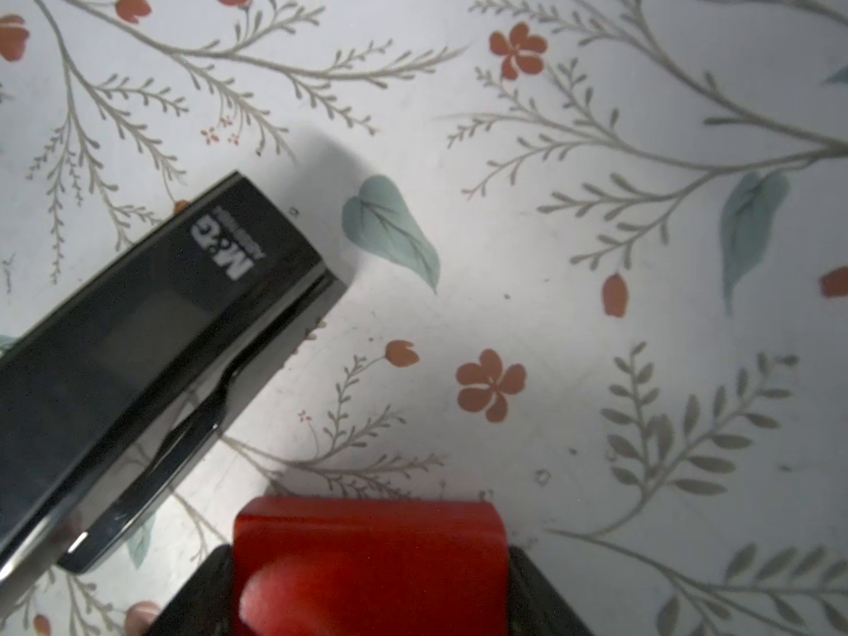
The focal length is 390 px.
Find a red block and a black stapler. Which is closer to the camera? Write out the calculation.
Red block: at (371, 581), depth ≈ 8.4 cm
Black stapler: at (11, 489), depth ≈ 6.4 cm
Comparison: 6.4 < 8.4
Closer: black stapler
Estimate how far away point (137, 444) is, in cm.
6.9
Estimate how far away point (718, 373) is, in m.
0.09
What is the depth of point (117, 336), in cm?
6.7
